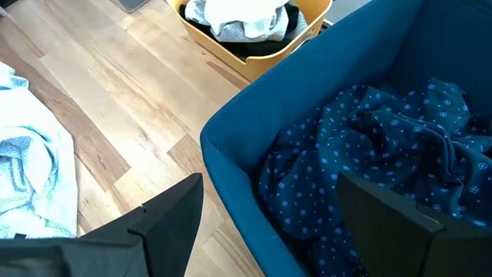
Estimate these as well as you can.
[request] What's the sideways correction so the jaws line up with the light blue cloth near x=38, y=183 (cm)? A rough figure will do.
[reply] Left: 24cm.
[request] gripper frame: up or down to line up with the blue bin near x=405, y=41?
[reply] Up.
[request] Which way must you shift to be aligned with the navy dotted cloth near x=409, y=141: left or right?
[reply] Right.
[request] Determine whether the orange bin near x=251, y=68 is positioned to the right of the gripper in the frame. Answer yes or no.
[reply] No.
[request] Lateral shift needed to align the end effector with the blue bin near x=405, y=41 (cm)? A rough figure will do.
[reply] Right: 17cm.
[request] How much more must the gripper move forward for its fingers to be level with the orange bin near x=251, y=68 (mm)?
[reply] 231mm.
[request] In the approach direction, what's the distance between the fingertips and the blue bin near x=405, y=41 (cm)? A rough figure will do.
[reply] 21cm.
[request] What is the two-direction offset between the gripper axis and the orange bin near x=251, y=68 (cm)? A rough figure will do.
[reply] Left: 1cm / up: 3cm.
